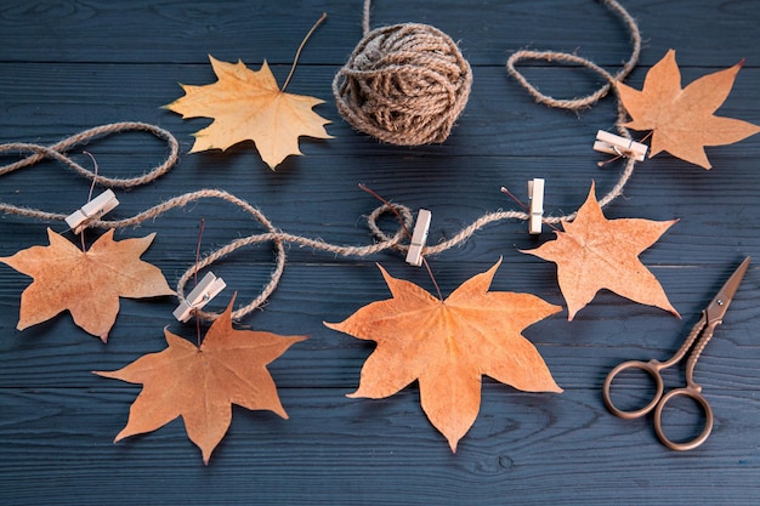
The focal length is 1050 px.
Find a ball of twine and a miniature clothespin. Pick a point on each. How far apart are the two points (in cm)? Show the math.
Ball of twine: at (403, 85), depth ≈ 65.2 cm
Miniature clothespin: at (419, 238), depth ≈ 64.1 cm
Offset in the image plane ≈ 9.6 cm
Depth offset = 65.2 - 64.1 = 1.1 cm
Straight-line distance = √(offset in the image plane² + depth offset²) = √(9.6² + 1.1²) = 9.7 cm
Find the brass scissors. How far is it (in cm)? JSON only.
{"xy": [690, 388], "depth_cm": 60.4}
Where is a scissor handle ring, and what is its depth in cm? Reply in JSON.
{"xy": [707, 421], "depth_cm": 59.6}
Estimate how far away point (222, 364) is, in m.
0.605
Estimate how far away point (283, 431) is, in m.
0.597
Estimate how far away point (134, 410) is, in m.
0.596
